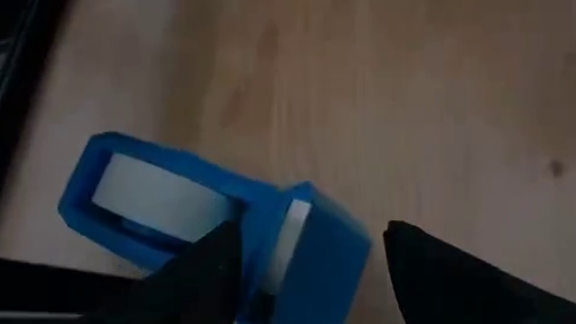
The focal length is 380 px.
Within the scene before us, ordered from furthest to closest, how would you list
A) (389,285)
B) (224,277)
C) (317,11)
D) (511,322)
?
(317,11)
(389,285)
(224,277)
(511,322)

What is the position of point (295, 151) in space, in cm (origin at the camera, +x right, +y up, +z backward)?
(0.3, 0.5, -17.7)

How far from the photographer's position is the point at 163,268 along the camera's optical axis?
0.074m

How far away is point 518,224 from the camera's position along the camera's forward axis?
13.1cm

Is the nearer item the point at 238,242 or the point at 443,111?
the point at 238,242

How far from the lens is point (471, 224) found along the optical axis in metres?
0.137

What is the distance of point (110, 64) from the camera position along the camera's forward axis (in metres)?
0.260

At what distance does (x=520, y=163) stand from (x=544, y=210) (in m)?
0.018

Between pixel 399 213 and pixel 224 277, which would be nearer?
pixel 224 277

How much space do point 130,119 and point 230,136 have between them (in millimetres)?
77

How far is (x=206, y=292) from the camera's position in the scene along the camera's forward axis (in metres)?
0.071

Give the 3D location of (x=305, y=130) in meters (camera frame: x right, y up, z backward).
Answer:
(0.008, 0.015, -0.179)

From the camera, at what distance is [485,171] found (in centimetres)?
14.2

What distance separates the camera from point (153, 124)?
222mm

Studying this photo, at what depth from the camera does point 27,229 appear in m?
0.232

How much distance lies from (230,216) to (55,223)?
0.555 ft

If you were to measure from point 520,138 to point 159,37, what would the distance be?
21.4 cm

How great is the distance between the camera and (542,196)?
132 millimetres

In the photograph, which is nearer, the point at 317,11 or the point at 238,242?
the point at 238,242

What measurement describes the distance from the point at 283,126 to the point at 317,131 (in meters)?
0.018

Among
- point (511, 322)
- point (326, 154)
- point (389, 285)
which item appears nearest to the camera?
point (511, 322)

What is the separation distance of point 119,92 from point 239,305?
198mm

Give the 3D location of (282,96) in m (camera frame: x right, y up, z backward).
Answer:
(-0.003, 0.033, -0.192)
